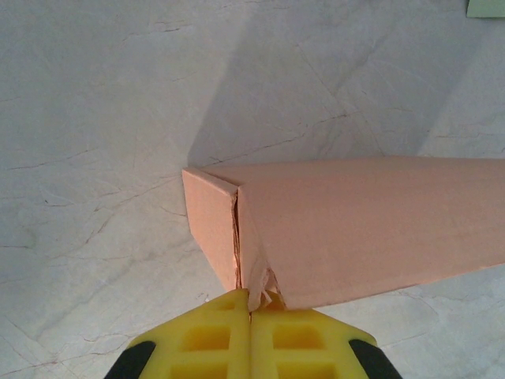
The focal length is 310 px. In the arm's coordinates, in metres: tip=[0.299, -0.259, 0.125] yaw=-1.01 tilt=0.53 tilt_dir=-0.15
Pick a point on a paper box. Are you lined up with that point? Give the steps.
Paper box: pixel (319, 232)
Spot straight below the gripper: (195, 248)
Error right in the image: about 0.017 m
Error up in the image: about 0.023 m
Image right, in the arm's axes = (cos(yaw), sin(yaw)) = (cos(-1.01), sin(-1.01)) = (0.532, -0.847)
Image up, in the arm's axes = (-sin(yaw), cos(yaw)) = (0.847, 0.532)
Move = error right * image right + error up * image up = 0.017 * (0.532, -0.847) + 0.023 * (0.847, 0.532) = (0.029, -0.002) m
New position = tip + move = (0.299, -0.259) + (0.029, -0.002) = (0.328, -0.261) m
Length of the move = sqrt(0.029^2 + (-0.002)^2) = 0.029 m
Lined up (within 0.02 m)? 0.029 >= 0.02, so no
